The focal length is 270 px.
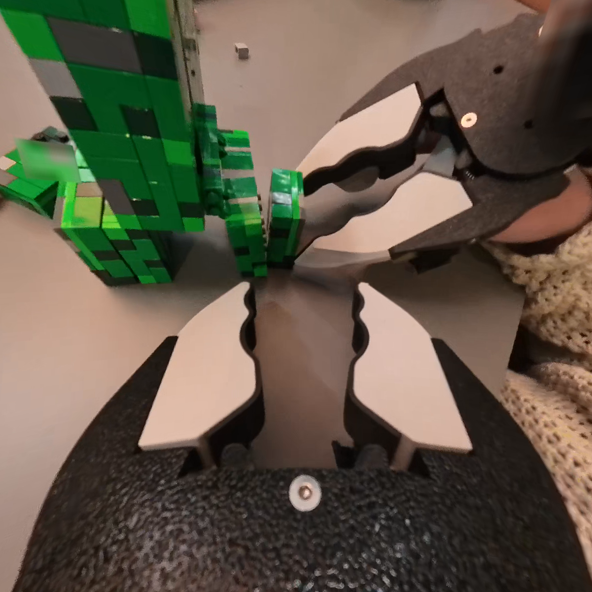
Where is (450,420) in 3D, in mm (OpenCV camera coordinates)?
(38, 31, 65)

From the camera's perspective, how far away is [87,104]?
0.240 feet

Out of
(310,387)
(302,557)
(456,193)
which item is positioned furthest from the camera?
(310,387)

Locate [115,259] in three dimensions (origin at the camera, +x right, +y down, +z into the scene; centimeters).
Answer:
(-8.5, -1.7, 13.1)

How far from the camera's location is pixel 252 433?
0.244 feet

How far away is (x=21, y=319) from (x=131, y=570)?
0.490ft

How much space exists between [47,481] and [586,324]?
12.53 inches

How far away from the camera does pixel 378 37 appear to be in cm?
34.0

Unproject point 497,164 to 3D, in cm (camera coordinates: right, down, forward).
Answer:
(8.7, -5.6, 11.7)

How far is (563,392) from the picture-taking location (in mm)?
201

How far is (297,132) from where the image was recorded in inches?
9.29

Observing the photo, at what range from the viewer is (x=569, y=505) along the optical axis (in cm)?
14.0

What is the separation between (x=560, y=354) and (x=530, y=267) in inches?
3.78

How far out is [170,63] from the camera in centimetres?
6.8

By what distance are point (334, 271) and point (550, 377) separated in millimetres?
207

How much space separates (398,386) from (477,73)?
0.146m

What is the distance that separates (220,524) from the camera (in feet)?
0.146

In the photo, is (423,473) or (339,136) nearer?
(423,473)

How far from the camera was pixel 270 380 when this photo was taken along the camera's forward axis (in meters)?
0.144

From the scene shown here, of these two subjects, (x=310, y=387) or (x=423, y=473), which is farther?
(x=310, y=387)

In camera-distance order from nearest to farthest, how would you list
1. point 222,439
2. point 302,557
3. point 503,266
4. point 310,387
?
point 302,557
point 222,439
point 310,387
point 503,266

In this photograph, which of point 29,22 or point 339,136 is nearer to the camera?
point 29,22

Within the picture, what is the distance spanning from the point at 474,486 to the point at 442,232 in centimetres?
10.5
